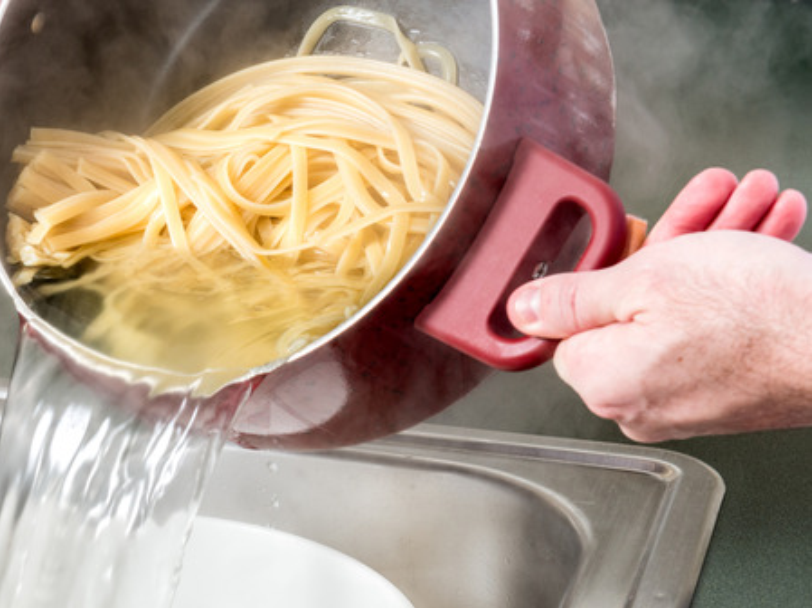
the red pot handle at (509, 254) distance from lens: 36.6 in.
